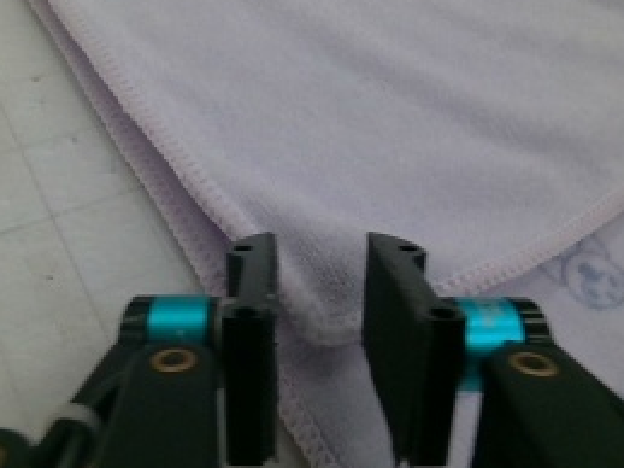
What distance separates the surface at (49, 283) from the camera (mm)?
110 millimeters.

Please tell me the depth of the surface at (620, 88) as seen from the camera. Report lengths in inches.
8.3 inches.

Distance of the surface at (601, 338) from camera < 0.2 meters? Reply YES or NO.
YES.

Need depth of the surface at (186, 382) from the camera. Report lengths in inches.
2.5 inches.

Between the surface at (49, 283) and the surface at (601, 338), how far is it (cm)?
13.6 centimeters.

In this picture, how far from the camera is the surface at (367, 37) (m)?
0.191 meters.

